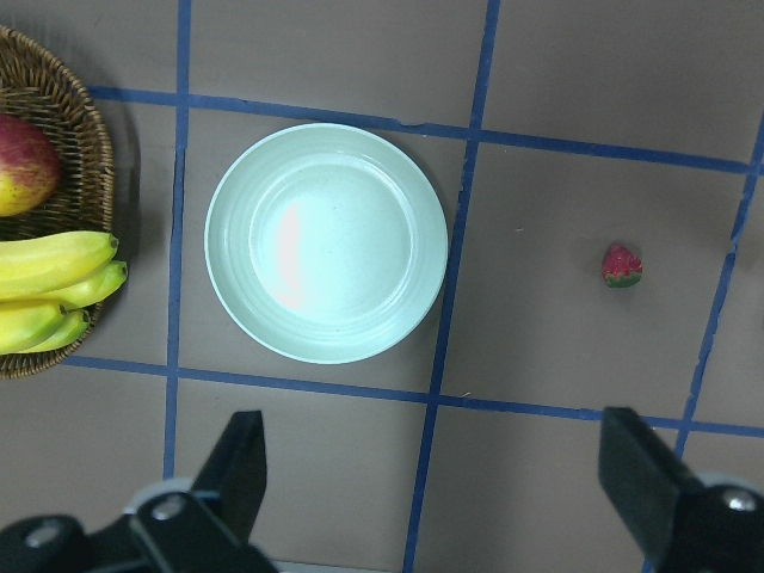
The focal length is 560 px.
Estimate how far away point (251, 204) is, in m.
0.455
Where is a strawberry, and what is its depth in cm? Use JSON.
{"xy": [622, 265], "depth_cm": 45.7}
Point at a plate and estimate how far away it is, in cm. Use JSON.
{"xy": [327, 238], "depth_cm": 46.7}
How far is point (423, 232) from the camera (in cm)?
46.2
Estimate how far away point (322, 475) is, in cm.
52.9
